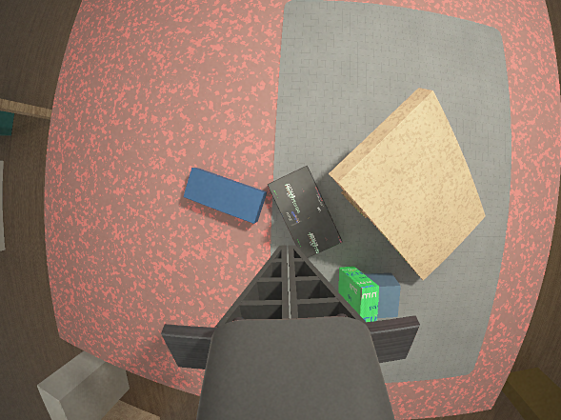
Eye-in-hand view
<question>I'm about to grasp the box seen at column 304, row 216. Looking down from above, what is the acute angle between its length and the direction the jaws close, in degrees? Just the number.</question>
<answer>66</answer>
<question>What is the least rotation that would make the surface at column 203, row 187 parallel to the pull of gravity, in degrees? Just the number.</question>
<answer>90</answer>
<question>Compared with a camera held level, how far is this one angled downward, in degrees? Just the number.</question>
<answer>80</answer>
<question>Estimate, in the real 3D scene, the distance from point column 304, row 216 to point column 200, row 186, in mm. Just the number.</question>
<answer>151</answer>
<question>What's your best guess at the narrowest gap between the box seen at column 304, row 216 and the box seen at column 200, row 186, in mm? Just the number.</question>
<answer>8</answer>
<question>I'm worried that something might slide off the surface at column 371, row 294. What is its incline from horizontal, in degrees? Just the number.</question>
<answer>15</answer>
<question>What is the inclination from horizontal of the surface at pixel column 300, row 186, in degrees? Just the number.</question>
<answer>0</answer>
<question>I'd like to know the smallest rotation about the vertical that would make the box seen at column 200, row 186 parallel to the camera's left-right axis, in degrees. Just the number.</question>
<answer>18</answer>
